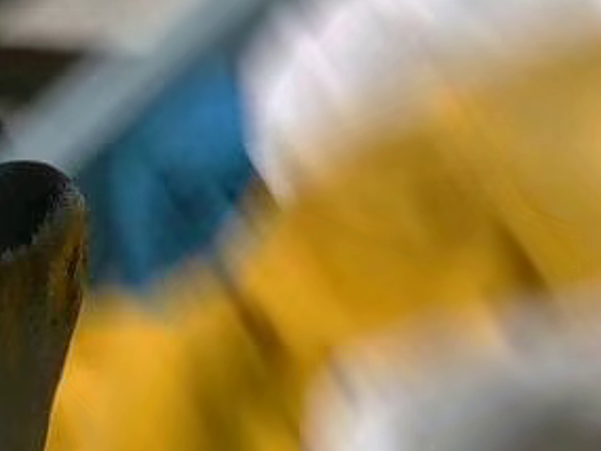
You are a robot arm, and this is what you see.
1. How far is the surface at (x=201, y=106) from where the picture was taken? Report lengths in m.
0.350 metres.
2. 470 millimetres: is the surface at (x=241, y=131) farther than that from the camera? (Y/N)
N.
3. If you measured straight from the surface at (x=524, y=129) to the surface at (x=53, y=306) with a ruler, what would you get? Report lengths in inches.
6.2 inches.
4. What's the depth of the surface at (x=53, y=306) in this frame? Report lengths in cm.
9.3 centimetres.
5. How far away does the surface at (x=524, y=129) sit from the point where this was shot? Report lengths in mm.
221 millimetres.
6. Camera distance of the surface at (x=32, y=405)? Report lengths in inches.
3.4 inches.
